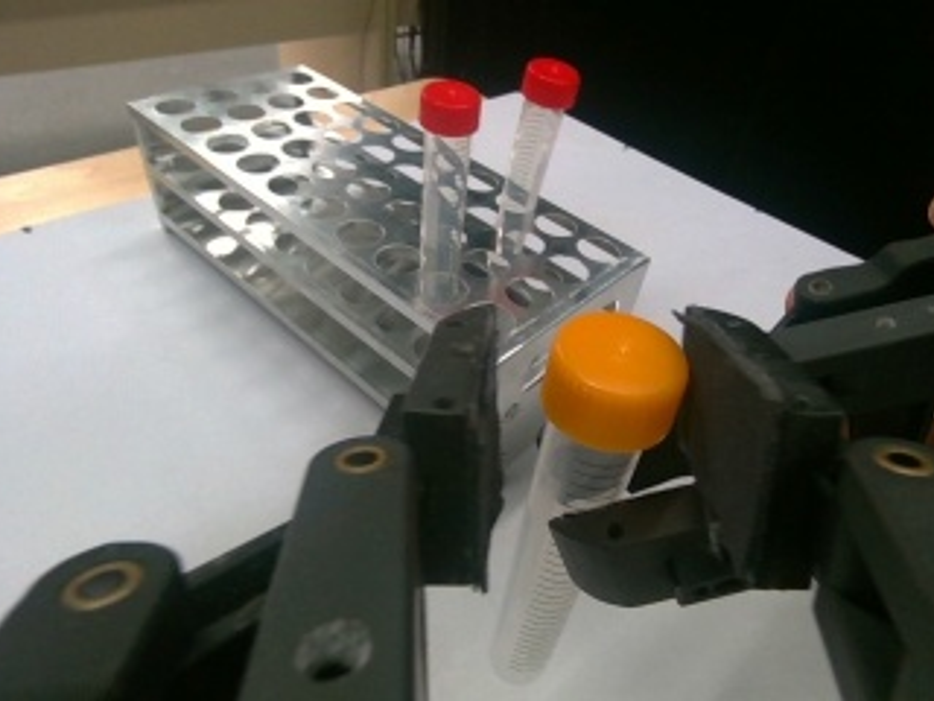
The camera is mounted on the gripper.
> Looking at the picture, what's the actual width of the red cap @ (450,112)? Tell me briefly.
The breadth of the red cap @ (450,112) is about 1.9 cm.
